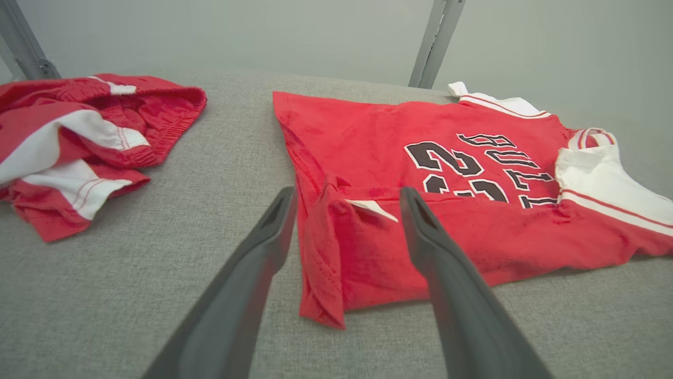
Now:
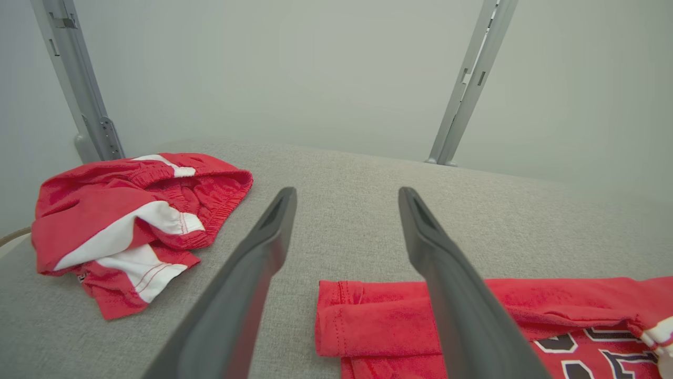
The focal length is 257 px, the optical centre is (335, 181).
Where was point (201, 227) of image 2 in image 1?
[145, 143]
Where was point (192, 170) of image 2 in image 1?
[133, 88]
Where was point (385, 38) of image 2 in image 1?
out of view
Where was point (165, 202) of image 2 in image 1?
[95, 112]
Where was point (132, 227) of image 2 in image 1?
[57, 138]
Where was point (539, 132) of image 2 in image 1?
[519, 56]
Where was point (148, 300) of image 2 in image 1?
[89, 216]
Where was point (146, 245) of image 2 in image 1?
[80, 161]
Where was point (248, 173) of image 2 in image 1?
[200, 91]
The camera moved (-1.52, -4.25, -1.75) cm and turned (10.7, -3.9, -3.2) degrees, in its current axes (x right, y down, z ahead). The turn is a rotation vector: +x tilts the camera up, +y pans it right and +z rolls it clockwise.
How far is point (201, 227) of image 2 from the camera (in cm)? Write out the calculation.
In image 1: (145, 143)
Lens distortion: small
Without the rotation = (145, 143) rotated by (-10.7, 3.9, 3.2) degrees = (174, 182)
Parallax in y = 182 - 227 = -45 px
Pixels from centre = 182 - 181 = 1 px
Depth = (focal length * move down - pixels from centre * move ahead) / parallax = (257 * (-4.25) - 1 * (-1.75)) / (-45) = (-1092.25 - (-1.75)) / (-45) = -1090.5 / (-45) = 24.2 cm
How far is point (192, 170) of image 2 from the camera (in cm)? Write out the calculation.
In image 1: (133, 88)
Lens distortion: too large to triangulate
Estimated depth ~ 29.0 cm
